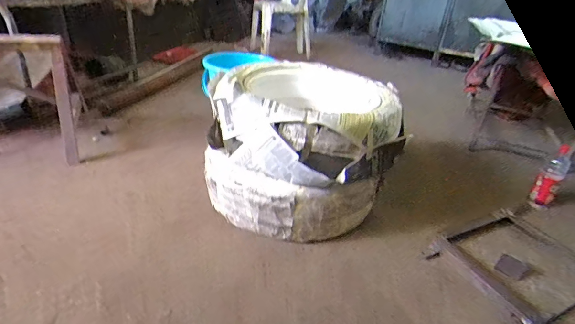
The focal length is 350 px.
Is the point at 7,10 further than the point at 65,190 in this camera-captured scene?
Yes

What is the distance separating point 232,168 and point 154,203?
1.140ft

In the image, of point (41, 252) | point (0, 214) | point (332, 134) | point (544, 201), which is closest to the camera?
point (332, 134)

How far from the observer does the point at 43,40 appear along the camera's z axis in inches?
54.10

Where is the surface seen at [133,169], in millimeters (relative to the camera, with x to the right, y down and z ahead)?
(-586, 29, 1382)

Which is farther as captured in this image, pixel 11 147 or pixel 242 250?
pixel 11 147

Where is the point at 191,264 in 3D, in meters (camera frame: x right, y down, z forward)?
(-0.272, 0.292, 1.020)

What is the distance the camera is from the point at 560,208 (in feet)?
4.54

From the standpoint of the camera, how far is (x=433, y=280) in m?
1.01

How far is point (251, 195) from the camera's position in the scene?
1020 millimetres

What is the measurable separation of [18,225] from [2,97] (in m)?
0.78

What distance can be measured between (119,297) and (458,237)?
3.375ft

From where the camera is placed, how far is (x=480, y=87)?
5.656ft

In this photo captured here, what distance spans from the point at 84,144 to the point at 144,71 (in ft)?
3.20

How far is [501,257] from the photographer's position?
1065mm

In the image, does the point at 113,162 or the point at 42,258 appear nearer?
the point at 42,258

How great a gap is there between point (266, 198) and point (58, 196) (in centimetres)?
74.8

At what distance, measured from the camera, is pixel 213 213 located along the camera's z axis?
119.2 centimetres

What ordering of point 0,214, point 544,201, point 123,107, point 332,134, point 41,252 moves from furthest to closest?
point 123,107 → point 544,201 → point 0,214 → point 41,252 → point 332,134

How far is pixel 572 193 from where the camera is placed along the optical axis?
4.652ft

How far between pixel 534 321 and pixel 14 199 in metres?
1.62

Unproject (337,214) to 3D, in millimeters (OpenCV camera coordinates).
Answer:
(154, 162, 1074)

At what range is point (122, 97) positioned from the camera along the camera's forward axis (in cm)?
210.5
